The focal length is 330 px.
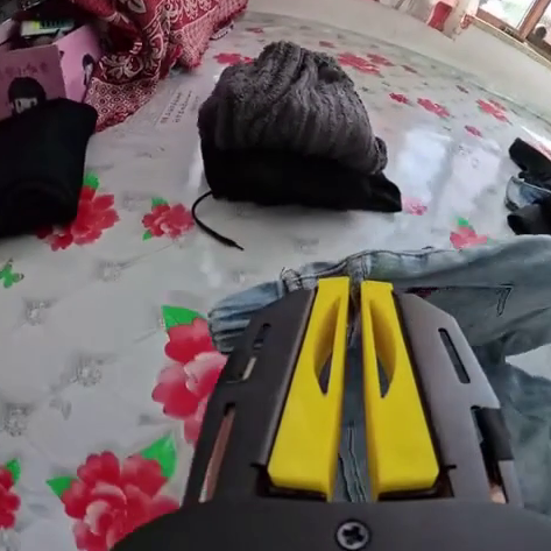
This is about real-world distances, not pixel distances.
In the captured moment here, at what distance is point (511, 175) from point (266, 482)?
1095mm

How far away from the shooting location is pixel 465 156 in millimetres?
794

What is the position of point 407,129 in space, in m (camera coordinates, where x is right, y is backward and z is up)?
(0.350, -0.810, 0.414)

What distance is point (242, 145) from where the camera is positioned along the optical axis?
452mm

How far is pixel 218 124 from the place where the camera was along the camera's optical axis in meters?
0.437

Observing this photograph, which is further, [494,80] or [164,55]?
[494,80]

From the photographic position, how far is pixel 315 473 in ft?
0.200

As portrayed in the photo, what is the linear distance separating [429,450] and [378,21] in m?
1.727

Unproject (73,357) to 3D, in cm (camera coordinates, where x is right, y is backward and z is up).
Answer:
(-23.2, -33.6, -8.7)

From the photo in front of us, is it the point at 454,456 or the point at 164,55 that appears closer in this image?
the point at 454,456

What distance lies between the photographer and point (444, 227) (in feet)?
1.876

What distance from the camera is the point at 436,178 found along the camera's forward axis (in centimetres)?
67.9

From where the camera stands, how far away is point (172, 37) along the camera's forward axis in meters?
0.667

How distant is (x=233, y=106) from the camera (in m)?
0.417

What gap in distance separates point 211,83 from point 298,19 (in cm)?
87.3

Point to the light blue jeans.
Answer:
(543, 283)

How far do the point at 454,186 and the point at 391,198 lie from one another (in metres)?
0.253

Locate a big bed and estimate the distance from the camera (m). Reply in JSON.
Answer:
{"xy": [90, 318], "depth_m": 0.365}

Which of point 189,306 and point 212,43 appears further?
point 212,43
